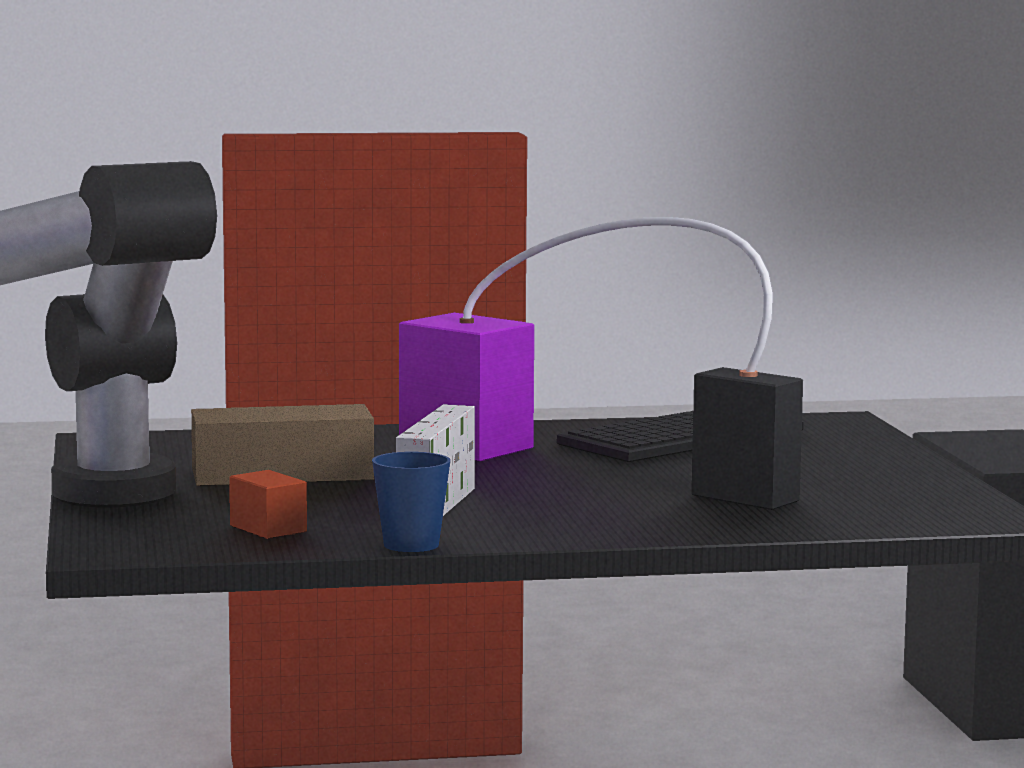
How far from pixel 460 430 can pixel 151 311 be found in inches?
14.11

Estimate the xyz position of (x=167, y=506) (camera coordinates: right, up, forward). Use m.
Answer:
(-0.375, -0.133, 2.586)

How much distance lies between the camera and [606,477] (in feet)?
8.995

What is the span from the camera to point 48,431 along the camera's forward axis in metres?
6.891

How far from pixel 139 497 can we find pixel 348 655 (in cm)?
155.5

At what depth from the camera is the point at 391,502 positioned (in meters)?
2.390

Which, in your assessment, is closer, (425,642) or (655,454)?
(655,454)

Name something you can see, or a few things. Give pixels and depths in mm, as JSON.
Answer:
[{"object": "box", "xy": [283, 442], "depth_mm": 2692}, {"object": "block", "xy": [268, 504], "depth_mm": 2441}]

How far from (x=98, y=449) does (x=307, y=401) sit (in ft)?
4.637

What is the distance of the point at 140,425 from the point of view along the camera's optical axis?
2.606 metres

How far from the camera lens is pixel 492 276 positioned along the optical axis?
9.387ft

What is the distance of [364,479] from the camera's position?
8.917ft

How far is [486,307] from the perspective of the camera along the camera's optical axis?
402.6cm

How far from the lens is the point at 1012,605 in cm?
423.6

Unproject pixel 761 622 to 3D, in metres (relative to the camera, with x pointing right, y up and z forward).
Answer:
(0.526, -0.503, 5.011)

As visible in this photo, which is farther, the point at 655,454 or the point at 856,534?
the point at 655,454

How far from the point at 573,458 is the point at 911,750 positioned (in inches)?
63.88

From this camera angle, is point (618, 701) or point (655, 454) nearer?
point (655, 454)
